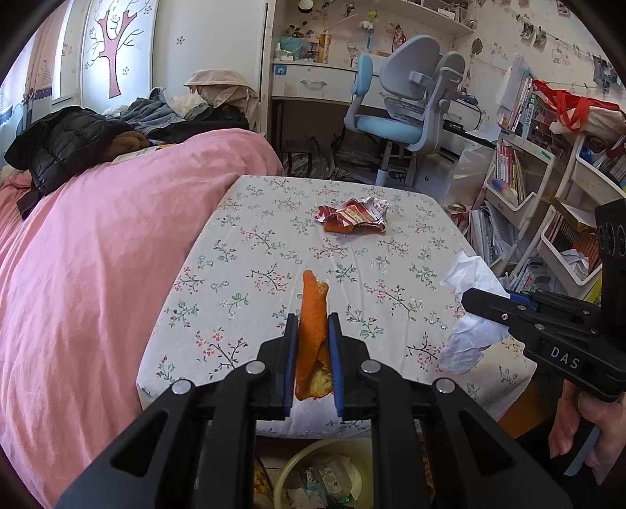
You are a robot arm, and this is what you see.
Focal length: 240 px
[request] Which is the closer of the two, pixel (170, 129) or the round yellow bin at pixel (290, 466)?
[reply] Pretty sure it's the round yellow bin at pixel (290, 466).
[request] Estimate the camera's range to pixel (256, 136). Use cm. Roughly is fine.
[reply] Around 75 cm.
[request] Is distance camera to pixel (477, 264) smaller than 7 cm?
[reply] Nope
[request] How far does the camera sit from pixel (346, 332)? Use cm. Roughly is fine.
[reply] It's roughly 26 cm from the lens.
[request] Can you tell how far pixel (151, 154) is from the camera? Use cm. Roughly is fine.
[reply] Somewhere near 51 cm.
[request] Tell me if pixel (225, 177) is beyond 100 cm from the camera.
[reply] Nope
